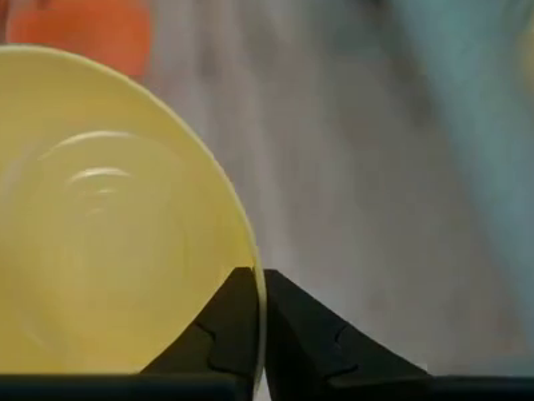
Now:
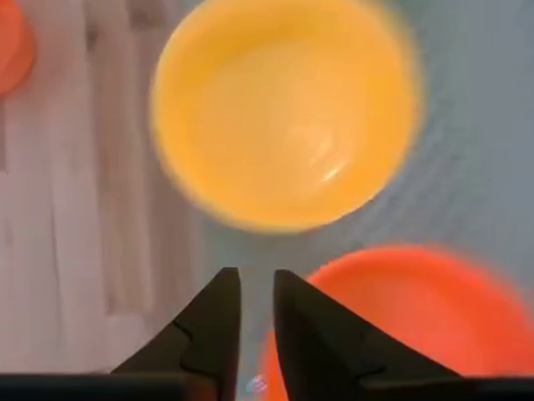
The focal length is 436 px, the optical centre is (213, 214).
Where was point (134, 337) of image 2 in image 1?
hidden
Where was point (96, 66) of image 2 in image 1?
[208, 93]
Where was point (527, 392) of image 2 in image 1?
on the gripper
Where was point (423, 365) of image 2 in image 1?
on the gripper
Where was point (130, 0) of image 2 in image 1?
[239, 40]
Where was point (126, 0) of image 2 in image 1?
[235, 40]
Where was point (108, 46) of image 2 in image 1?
[220, 76]
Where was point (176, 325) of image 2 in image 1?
on the gripper
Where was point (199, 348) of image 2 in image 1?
on the gripper
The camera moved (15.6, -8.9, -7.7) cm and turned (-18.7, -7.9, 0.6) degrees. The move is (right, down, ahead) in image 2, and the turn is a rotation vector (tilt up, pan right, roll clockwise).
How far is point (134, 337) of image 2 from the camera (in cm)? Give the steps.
Same point in image 1: hidden, so can't triangulate
Depth ≈ 38.5 cm
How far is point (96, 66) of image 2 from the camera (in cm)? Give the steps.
Same point in image 1: (208, 93)
Lens distortion: small
With the camera's turn undone = (208, 93) rotated by (18.7, 7.9, -0.6) degrees = (271, -85)
Shift in x = 271 − 96 = 175 px
Pixels from centre = 271 − 213 = 58 px
Depth = (focal length × move right − pixels from centre × move ahead) ÷ shift = (436 × 15.6 − 58 × (-7.7)) ÷ 175 = (6801.6 − (-446.6)) ÷ 175 = 7248.2 ÷ 175 = 41.4 cm
